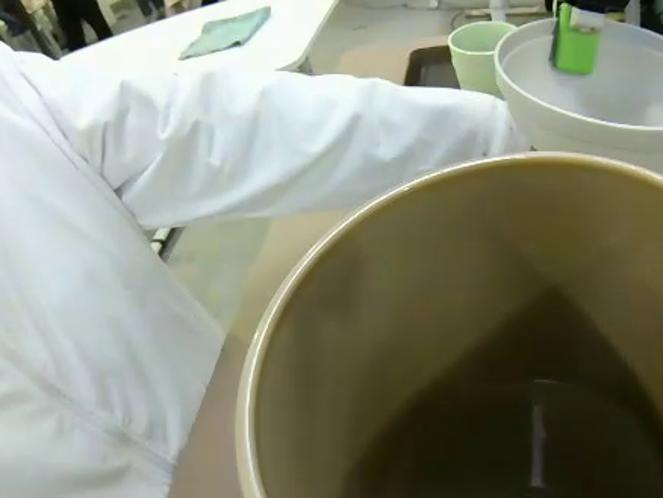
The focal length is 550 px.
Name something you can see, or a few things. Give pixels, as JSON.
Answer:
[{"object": "tan cup", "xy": [513, 427]}]

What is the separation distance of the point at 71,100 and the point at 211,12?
4.278ft

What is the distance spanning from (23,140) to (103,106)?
7.2cm

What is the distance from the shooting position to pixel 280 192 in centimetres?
46.6

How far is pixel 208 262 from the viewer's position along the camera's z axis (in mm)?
2125

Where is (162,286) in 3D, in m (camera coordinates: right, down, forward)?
(-0.156, 0.034, 0.490)

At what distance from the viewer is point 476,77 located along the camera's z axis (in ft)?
1.877

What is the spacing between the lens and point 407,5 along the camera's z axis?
3.521 metres

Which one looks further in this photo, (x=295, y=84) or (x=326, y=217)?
(x=326, y=217)

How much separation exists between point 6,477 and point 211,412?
0.741 ft

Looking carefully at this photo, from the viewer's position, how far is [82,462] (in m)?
0.383

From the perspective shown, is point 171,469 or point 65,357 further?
point 171,469

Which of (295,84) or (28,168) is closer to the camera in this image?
(28,168)

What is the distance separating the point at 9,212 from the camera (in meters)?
0.364

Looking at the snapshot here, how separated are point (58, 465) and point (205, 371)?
7.82 inches

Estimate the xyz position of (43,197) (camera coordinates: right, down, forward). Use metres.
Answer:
(-0.223, -0.044, 0.386)

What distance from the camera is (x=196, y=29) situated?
1475mm

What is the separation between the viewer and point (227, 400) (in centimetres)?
52.2
